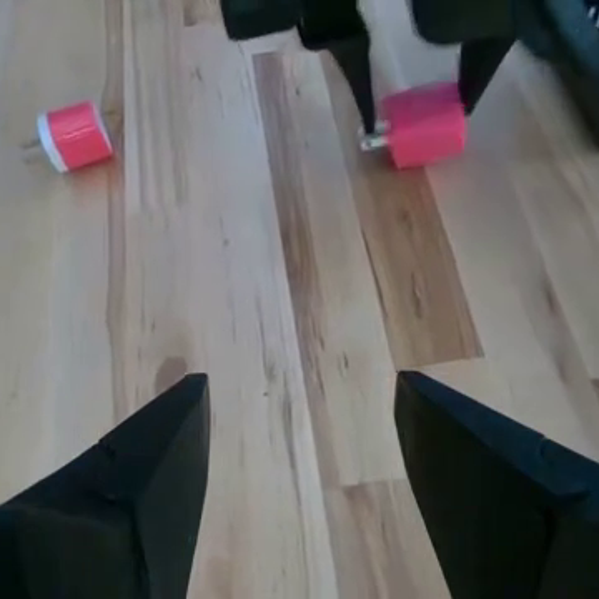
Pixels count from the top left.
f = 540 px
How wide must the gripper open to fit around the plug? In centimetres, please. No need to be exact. 3 centimeters
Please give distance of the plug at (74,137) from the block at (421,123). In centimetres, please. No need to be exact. roughly 20 centimeters
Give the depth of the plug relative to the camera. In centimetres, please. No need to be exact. 31 centimeters, roughly.
